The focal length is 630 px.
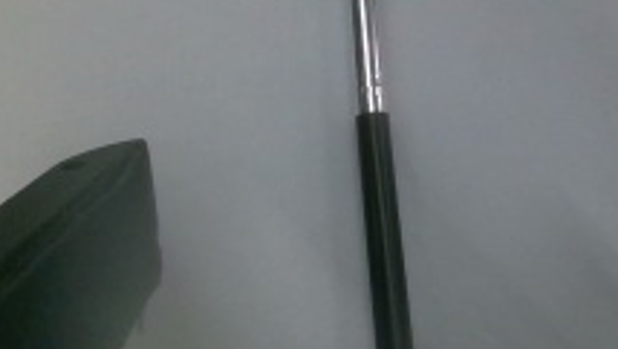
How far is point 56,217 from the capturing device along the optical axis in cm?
6.6

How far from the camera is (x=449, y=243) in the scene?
0.449ft

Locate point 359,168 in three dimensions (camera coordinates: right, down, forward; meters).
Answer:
(0.012, -0.001, 0.144)

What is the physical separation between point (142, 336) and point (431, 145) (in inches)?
2.94

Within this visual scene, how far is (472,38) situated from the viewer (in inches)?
5.82

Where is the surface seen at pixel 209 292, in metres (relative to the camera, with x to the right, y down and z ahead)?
(-0.021, 0.025, 0.143)

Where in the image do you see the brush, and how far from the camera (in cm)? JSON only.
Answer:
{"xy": [373, 165], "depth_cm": 14.2}

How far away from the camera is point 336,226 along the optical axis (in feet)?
0.466

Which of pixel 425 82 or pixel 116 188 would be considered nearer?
pixel 116 188

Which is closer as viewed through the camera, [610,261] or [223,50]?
[610,261]

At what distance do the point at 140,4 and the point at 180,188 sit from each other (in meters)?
0.051

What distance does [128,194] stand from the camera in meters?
0.079

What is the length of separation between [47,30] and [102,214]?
11.1cm

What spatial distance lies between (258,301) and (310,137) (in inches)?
1.51

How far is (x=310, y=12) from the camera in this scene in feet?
0.513

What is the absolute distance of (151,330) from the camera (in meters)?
0.142

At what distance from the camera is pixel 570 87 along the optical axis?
0.462ft
